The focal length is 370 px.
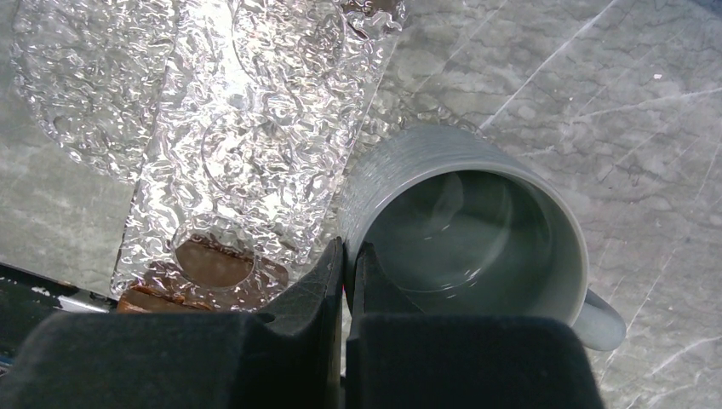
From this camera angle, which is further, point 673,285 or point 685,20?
point 673,285

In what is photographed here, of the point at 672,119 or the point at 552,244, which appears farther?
the point at 672,119

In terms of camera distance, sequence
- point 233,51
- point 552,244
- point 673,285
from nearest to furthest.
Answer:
1. point 552,244
2. point 233,51
3. point 673,285

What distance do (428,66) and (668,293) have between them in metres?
0.218

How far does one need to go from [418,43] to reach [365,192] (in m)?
0.098

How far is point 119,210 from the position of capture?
22.2cm

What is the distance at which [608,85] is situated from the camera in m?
0.204

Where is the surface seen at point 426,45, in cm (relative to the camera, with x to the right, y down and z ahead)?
(3.2, -8.4, 19.8)

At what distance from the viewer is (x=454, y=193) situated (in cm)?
19.7

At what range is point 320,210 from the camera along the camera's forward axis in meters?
0.216

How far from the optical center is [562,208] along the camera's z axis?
129mm

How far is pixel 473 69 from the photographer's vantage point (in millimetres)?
201

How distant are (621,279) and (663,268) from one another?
28mm

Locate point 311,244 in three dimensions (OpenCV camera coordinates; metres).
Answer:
(-0.033, 0.025, 0.218)

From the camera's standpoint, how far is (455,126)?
0.209 m

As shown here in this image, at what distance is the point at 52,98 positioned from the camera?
0.664 ft

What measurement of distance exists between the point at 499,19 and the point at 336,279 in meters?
0.169

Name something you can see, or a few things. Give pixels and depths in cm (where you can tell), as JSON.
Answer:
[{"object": "clear glittery oval tray", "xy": [77, 94]}, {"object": "grey ceramic mug", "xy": [477, 230], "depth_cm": 19.1}]
